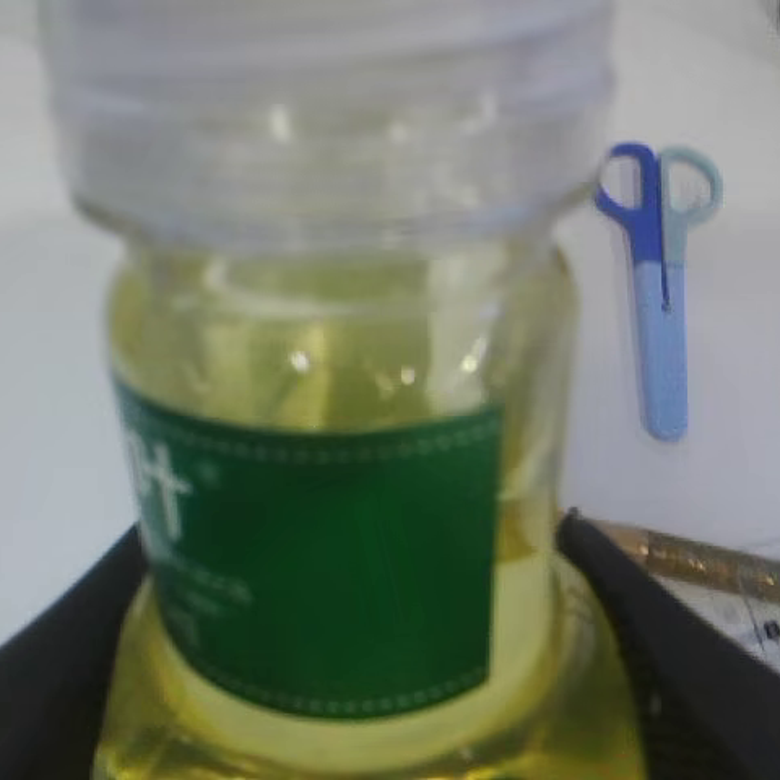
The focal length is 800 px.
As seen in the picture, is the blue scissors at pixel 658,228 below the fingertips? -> no
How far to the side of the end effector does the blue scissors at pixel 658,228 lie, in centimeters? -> 11.9 cm right
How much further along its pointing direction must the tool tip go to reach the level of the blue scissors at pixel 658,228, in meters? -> 0.217 m
